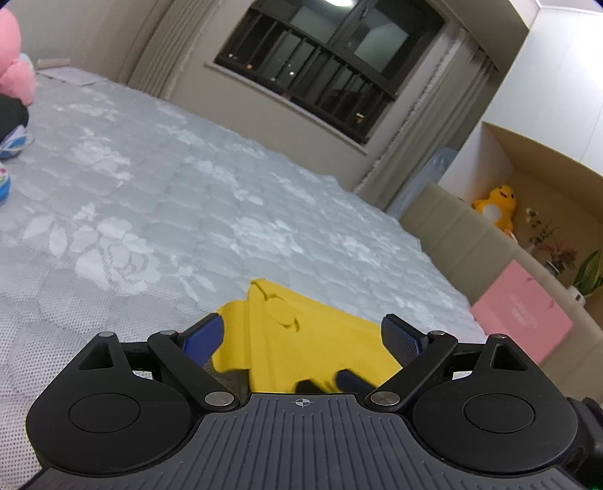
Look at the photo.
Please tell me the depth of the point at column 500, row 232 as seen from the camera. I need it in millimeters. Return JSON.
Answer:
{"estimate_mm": 1035}
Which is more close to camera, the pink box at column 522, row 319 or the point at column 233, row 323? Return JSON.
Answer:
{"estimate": "point at column 233, row 323"}
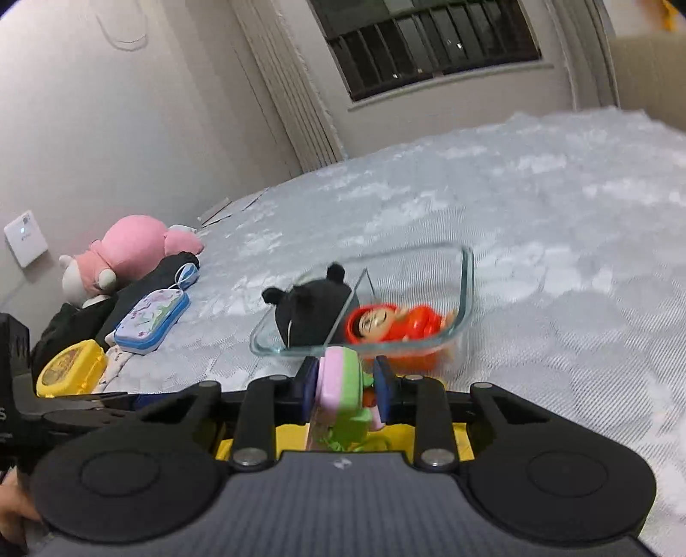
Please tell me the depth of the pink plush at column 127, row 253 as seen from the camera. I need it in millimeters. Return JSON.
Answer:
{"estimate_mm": 765}
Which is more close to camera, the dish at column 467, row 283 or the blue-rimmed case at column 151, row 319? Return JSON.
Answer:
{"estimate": "dish"}
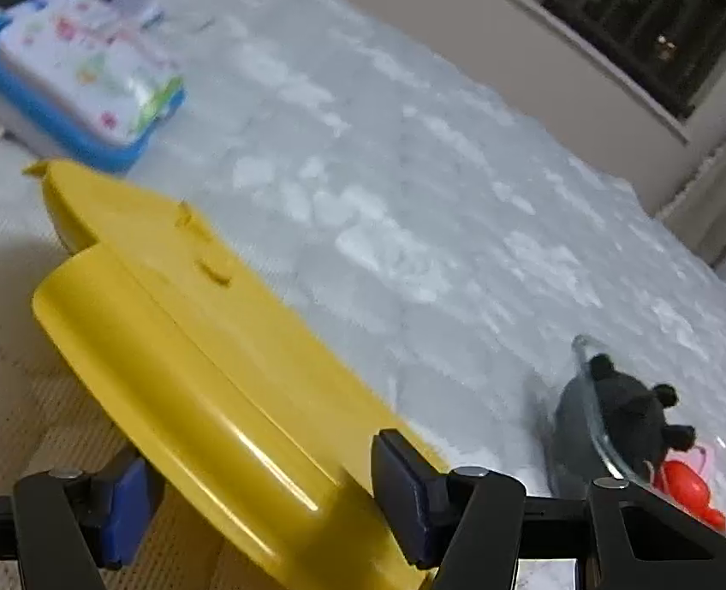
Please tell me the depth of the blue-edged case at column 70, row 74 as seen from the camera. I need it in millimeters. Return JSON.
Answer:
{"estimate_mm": 297}
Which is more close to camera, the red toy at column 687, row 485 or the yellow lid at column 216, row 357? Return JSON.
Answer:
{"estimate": "yellow lid"}
